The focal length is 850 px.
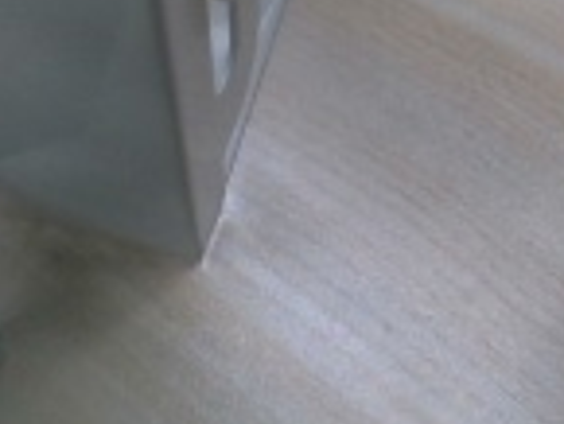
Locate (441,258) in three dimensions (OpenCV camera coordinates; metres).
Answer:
(0.020, 0.006, 0.109)

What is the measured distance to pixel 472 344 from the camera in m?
0.105

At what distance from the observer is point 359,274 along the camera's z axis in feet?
0.355

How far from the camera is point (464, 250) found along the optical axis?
0.110 metres

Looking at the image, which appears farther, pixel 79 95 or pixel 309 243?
pixel 309 243

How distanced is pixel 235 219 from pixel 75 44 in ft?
0.161

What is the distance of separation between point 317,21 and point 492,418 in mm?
60

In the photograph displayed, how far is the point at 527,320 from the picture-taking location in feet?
0.348

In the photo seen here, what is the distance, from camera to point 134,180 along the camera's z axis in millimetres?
84

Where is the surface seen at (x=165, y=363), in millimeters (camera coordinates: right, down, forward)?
(-14, 18, 103)

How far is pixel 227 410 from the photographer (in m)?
0.101

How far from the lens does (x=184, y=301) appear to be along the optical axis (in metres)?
0.106

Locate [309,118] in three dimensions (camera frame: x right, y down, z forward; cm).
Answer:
(0.4, -1.3, 11.7)

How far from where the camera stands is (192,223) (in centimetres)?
9.9

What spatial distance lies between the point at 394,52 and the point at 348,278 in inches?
1.39

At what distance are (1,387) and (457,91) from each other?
72 millimetres

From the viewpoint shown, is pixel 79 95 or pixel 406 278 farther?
pixel 406 278

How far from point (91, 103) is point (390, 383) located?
0.052 meters

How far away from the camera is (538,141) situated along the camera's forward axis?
0.116 m

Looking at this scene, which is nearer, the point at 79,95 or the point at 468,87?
the point at 79,95
